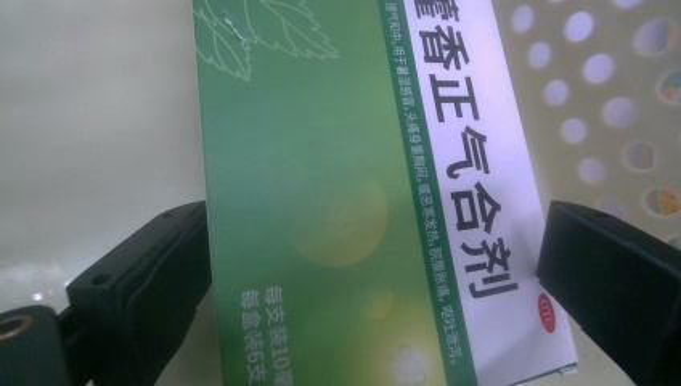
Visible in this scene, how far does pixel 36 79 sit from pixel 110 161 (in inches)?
1.21

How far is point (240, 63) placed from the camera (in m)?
0.077

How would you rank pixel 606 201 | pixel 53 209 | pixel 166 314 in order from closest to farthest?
pixel 166 314 < pixel 53 209 < pixel 606 201

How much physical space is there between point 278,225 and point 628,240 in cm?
7.4

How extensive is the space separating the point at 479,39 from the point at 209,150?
0.087m

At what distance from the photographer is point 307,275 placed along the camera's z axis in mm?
73

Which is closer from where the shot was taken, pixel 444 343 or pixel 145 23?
pixel 444 343

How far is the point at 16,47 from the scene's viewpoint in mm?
99

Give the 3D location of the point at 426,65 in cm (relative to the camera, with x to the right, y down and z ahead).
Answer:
(2.3, -3.5, 9.5)

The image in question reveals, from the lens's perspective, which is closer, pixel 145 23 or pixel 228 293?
pixel 228 293

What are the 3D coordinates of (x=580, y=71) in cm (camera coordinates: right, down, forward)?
(8.1, -4.1, 11.6)

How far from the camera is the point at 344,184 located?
80 millimetres

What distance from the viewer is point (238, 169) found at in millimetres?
72

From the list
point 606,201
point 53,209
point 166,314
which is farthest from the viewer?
point 606,201

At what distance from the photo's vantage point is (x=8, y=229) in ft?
0.296

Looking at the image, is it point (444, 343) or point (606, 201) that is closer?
point (444, 343)

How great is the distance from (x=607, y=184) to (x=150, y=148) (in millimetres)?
150

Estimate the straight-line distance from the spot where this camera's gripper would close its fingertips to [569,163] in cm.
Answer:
7.9

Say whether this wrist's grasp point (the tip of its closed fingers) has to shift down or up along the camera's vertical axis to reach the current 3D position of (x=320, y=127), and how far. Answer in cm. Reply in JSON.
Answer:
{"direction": "up", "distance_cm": 2.2}

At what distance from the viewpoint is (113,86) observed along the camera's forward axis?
0.343ft

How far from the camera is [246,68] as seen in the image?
0.077 meters

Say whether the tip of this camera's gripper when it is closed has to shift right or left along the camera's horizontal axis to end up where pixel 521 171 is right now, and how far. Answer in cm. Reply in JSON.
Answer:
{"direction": "right", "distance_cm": 4.3}

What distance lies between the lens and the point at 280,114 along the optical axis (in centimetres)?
7.7

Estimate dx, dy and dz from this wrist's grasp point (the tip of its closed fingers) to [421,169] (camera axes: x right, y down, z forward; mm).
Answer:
(11, -13, -26)

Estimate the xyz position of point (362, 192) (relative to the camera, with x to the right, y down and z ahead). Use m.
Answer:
(0.005, 0.000, 0.081)

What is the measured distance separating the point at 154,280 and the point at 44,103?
0.074 metres
